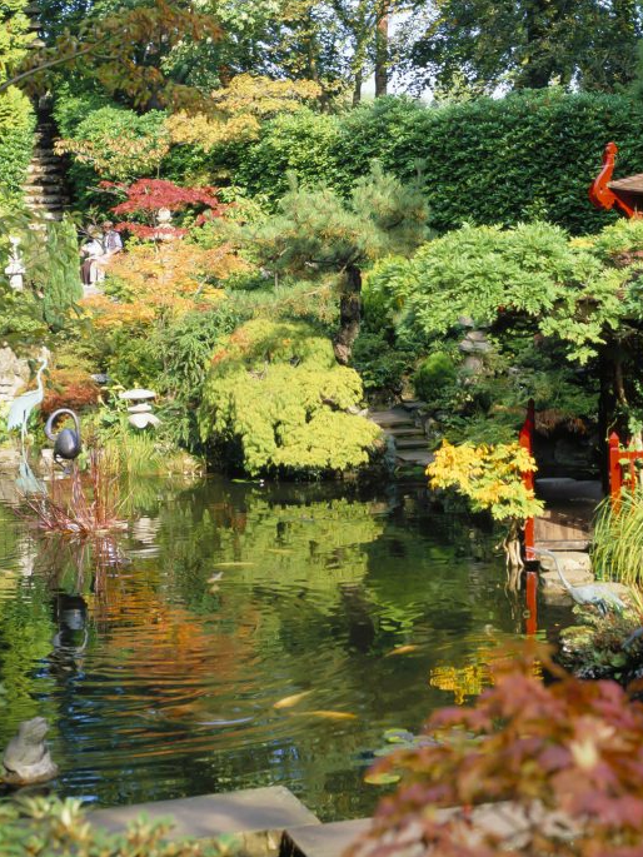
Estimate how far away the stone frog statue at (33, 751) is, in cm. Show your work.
Endpoints: (34, 717), (34, 784)
Real size: about 33.3 cm
Apparent size = 784 - 717 = 67 px
Focal length: about 1210 px
Distance = focal length * real size / apparent size = 1210 * 33.3 / 67 = 601.4 cm
